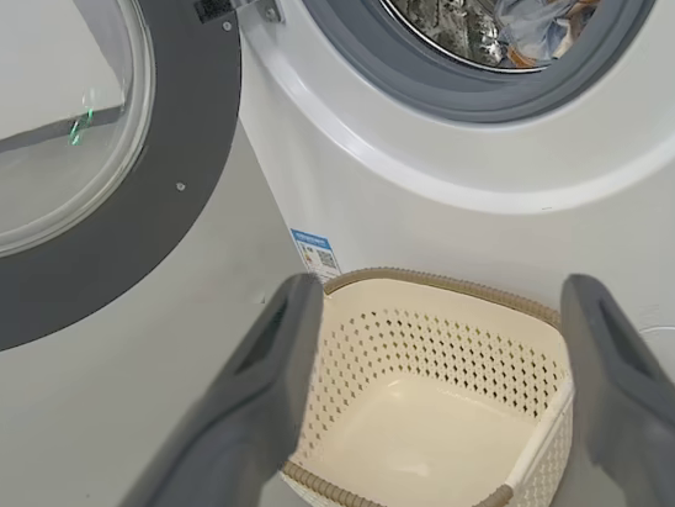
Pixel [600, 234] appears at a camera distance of 45.3 centimetres.
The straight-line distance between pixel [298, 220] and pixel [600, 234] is 39.0 centimetres.
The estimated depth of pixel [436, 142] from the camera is 53.9 centimetres.
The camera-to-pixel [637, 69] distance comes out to 37.1 centimetres.
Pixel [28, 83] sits 47.1 centimetres from the camera.
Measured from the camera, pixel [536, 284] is 53.8 centimetres away.
